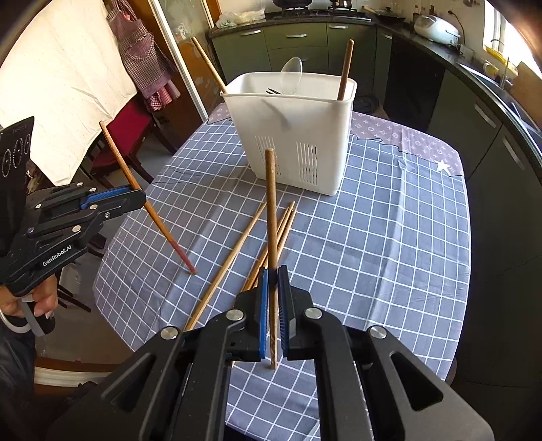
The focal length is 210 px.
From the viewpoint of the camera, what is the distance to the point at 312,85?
19.9 centimetres

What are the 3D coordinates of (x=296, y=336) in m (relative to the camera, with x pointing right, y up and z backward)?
(0.011, -0.044, -0.073)

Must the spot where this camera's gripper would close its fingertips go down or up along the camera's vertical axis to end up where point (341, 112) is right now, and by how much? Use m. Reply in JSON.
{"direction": "up", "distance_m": 0.139}

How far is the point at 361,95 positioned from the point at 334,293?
1.95 m

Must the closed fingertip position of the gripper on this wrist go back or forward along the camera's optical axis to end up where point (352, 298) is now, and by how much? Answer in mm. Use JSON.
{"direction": "forward", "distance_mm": 96}

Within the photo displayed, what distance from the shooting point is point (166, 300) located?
26.3 centimetres

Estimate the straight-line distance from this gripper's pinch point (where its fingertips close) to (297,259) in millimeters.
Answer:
137

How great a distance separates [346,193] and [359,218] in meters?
0.05

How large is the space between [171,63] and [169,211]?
1.11 metres

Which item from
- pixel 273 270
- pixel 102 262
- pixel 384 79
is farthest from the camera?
pixel 384 79

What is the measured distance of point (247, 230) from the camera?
0.29 metres

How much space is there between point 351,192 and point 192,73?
51.45 inches

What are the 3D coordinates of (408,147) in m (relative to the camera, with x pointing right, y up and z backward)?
(0.265, 0.147, -0.315)

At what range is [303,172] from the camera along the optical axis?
0.27 metres

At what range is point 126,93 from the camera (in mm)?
809

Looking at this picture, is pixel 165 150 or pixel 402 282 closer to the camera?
pixel 402 282

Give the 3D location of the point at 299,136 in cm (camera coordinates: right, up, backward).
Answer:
(3.4, 9.6, -21.3)

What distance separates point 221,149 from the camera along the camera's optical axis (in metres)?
0.39

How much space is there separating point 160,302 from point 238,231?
161 millimetres

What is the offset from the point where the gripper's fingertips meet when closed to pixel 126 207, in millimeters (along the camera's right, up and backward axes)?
(-121, 51, -16)

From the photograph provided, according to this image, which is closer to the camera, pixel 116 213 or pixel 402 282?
pixel 116 213

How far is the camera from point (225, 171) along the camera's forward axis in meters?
0.36

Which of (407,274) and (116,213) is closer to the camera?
(116,213)

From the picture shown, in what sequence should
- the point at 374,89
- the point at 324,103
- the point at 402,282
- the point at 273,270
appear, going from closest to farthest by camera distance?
the point at 273,270 → the point at 324,103 → the point at 402,282 → the point at 374,89

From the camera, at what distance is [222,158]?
0.38 metres

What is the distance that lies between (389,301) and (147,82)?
1.43 m

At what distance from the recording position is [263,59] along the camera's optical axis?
4.237ft
